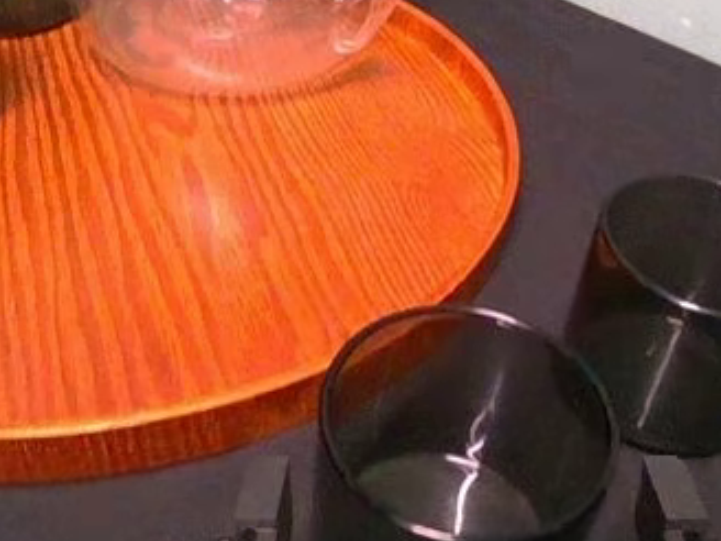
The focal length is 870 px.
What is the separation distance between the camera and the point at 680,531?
0.527 feet

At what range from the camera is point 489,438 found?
0.24m

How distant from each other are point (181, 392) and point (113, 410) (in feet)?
0.06

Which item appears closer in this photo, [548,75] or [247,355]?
[247,355]

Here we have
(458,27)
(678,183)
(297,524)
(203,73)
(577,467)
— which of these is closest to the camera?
(577,467)

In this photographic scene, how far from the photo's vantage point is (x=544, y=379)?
8.49 inches

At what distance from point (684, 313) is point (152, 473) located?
0.15 metres

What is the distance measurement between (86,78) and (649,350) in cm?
27.2

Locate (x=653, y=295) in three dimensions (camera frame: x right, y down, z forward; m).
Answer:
(0.077, 0.007, 0.222)

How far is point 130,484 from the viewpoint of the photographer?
0.24m

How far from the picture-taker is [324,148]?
0.35m

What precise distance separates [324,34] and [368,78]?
0.05 metres

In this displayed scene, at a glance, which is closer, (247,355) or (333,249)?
(247,355)

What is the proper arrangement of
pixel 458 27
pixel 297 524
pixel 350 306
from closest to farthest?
pixel 297 524 → pixel 350 306 → pixel 458 27

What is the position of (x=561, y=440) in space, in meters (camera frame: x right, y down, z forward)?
(0.050, 0.042, 0.215)

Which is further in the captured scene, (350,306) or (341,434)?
(350,306)

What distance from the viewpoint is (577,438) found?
20.8cm

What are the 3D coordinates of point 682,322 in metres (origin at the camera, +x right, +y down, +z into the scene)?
(0.083, 0.013, 0.219)

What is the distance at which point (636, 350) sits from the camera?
0.23 metres

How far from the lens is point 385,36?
1.427ft

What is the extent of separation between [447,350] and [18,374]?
12.5cm

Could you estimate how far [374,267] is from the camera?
0.30m

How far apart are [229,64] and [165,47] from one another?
26mm
